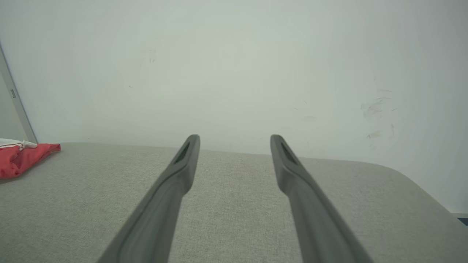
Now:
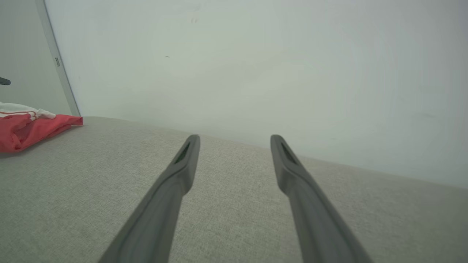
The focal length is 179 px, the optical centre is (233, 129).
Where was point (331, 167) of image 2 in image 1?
[252, 156]
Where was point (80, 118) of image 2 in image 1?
[58, 145]
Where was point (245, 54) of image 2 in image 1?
[193, 84]
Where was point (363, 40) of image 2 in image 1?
[268, 74]
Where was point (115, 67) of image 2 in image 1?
[78, 96]
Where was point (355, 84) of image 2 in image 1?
[268, 101]
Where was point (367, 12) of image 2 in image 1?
[268, 57]
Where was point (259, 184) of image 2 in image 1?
[207, 171]
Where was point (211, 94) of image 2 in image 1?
[170, 114]
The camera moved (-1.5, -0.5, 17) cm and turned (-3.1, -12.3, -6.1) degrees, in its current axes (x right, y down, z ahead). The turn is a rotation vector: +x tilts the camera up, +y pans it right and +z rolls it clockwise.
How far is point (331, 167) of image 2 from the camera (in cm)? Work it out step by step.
Same point in image 1: (252, 156)
Lens distortion: small
Without the rotation = (252, 156) rotated by (3.1, 12.3, 6.1) degrees = (289, 151)
Shift in x = 289 - 331 = -42 px
Pixels from centre = 289 - 233 = 56 px
Depth = (focal length * move right - pixels from centre * move ahead) / shift = (179 * (-1.5) - 56 * 17) / (-42) = (-268.5 - 952) / (-42) = -1220.5 / (-42) = 29.1 cm
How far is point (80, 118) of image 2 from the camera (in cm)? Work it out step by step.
Same point in image 1: (58, 145)
Lens distortion: too large to triangulate
Depth ≈ 43.4 cm
